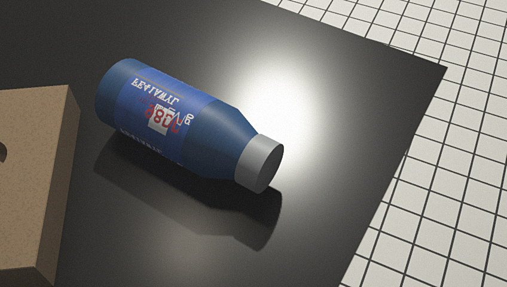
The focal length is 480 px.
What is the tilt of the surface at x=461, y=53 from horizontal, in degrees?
Around 0°.
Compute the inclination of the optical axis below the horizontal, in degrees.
Around 53°.
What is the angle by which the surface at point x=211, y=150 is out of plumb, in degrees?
Around 39°.
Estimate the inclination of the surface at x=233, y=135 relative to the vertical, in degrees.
Around 67°.
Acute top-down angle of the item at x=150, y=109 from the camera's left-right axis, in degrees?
Around 33°.
